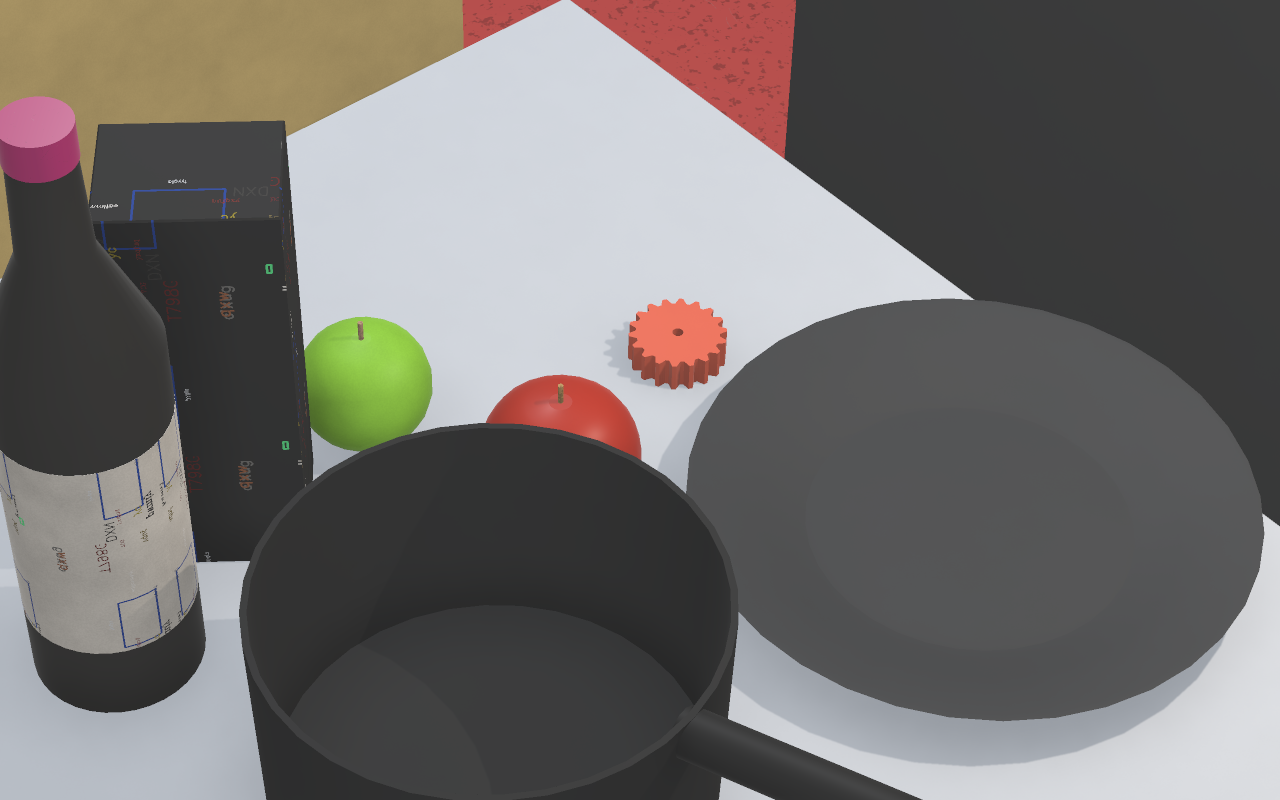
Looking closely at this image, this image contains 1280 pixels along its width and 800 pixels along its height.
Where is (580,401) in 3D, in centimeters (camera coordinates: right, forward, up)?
(-2.7, 130.1, -0.1)

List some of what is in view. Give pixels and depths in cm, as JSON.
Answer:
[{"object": "bottle", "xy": [88, 442], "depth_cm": 113.8}, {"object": "pot", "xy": [504, 632], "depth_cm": 128.7}]

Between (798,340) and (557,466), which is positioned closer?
(557,466)

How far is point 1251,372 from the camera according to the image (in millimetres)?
1621

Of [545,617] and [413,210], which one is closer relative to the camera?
[545,617]

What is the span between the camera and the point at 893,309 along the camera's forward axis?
141.4cm

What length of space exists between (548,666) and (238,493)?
159 millimetres

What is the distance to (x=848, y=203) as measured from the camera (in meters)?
1.854

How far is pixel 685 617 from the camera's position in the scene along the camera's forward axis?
1236mm

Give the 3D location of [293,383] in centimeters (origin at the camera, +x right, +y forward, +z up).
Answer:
(-14.9, 124.0, 0.7)

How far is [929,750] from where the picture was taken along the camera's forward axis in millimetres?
1250

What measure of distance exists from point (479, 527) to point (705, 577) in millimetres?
117

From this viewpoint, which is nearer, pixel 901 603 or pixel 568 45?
pixel 901 603

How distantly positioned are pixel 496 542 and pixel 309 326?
21.4 centimetres

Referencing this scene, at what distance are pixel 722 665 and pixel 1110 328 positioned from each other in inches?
25.10

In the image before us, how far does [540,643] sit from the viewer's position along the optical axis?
4.210 feet

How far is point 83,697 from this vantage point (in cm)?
125.0

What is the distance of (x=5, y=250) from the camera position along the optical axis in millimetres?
1603
